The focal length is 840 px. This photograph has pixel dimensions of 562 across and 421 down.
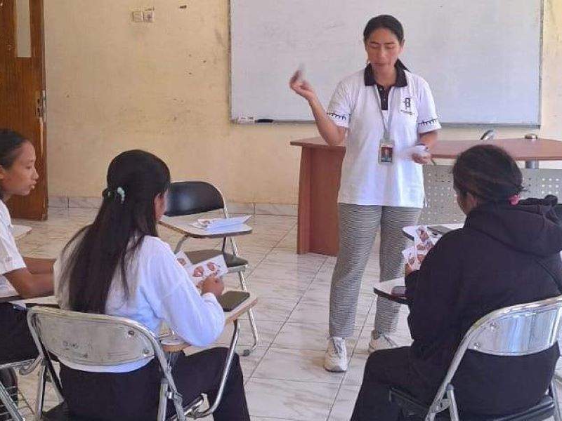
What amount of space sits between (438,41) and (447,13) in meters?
0.22

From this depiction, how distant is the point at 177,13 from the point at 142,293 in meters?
5.54

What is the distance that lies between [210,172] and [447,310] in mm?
5426

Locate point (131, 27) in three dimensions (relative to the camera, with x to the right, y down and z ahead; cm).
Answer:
(-131, -161, 737)

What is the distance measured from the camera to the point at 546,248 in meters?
2.19

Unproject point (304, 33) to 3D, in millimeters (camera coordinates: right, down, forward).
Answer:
(197, -1485, 7046)

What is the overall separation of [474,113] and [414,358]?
482 centimetres

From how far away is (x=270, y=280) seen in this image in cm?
517

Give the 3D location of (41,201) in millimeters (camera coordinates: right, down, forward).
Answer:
(-1992, -73, 6967)

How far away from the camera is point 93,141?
761 centimetres

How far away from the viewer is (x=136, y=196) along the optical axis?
217 centimetres

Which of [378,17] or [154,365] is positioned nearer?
[154,365]

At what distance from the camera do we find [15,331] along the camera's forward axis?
105 inches

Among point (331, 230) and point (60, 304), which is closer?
point (60, 304)

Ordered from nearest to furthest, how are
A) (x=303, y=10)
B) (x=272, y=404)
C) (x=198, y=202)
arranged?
(x=272, y=404) < (x=198, y=202) < (x=303, y=10)

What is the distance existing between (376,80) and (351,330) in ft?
3.50

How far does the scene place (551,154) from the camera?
4.90 meters

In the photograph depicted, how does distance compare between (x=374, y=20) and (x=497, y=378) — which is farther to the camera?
(x=374, y=20)

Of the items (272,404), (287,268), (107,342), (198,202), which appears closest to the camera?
(107,342)

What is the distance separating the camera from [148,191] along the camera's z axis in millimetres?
2168

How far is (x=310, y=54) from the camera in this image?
7.06m

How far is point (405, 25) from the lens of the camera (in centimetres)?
682

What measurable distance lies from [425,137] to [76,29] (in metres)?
4.76
